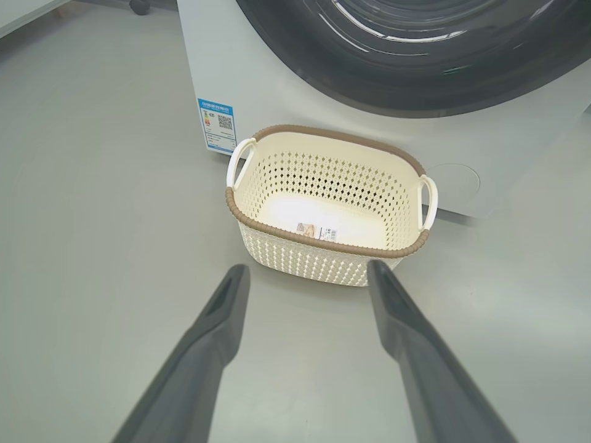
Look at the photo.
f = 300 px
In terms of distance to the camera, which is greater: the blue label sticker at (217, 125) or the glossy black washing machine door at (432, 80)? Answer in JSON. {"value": "blue label sticker"}
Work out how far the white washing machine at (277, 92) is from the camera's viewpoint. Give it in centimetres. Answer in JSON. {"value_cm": 46.0}
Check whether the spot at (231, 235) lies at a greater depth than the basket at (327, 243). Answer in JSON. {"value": true}
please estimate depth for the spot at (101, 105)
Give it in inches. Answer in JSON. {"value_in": 27.3}
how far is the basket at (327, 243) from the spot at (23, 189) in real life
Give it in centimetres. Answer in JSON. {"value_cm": 57.0}
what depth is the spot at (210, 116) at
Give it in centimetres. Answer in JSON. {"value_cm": 53.6}
